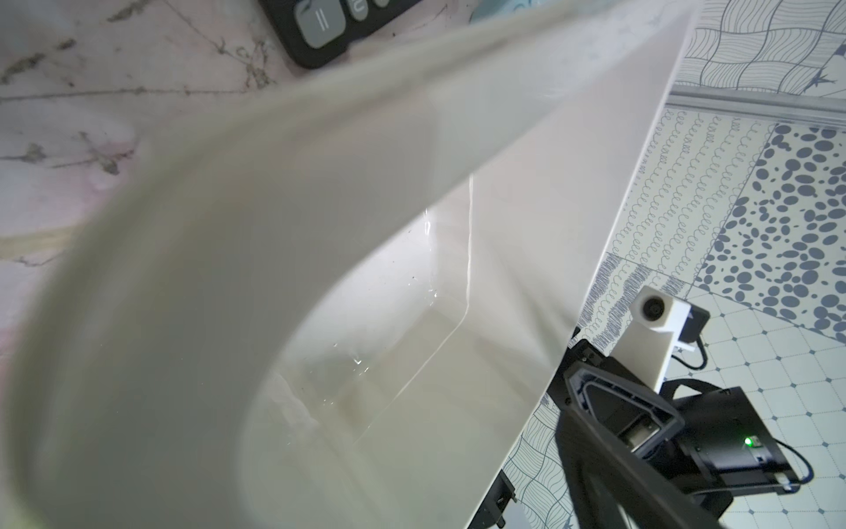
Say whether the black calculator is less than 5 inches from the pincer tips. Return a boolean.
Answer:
False
